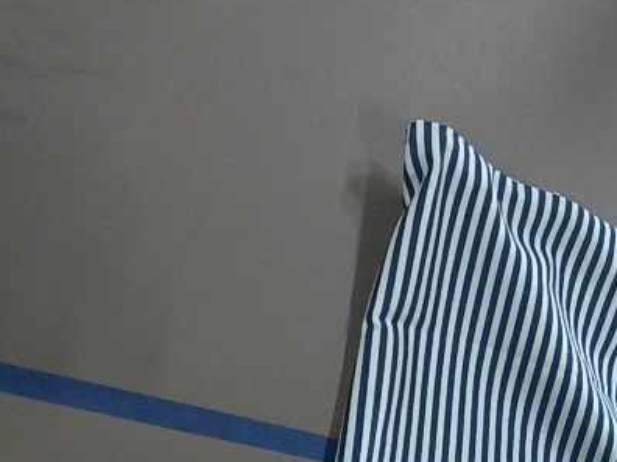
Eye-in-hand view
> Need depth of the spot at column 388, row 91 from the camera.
about 33.6 centimetres
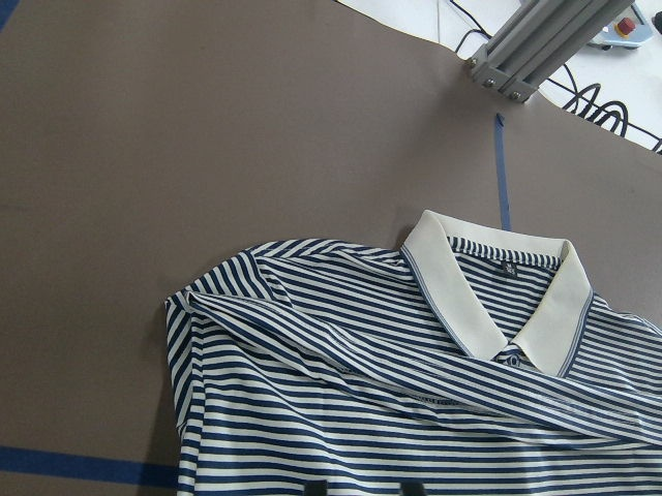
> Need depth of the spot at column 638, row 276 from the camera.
about 46.6 centimetres
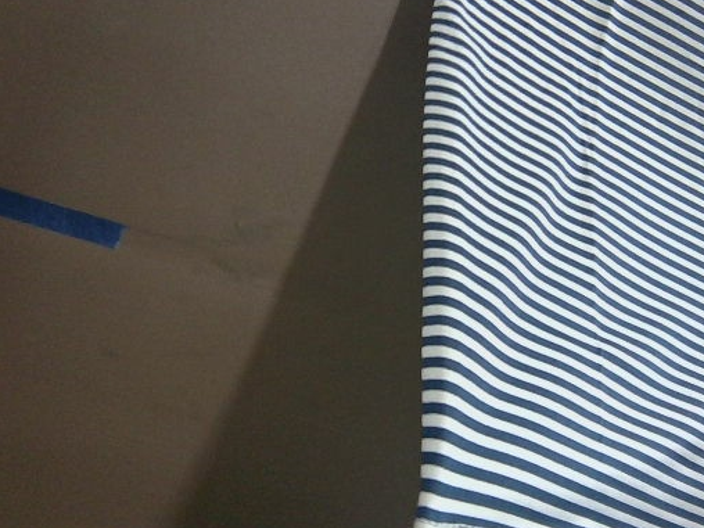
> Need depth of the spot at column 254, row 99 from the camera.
about 25.6 centimetres
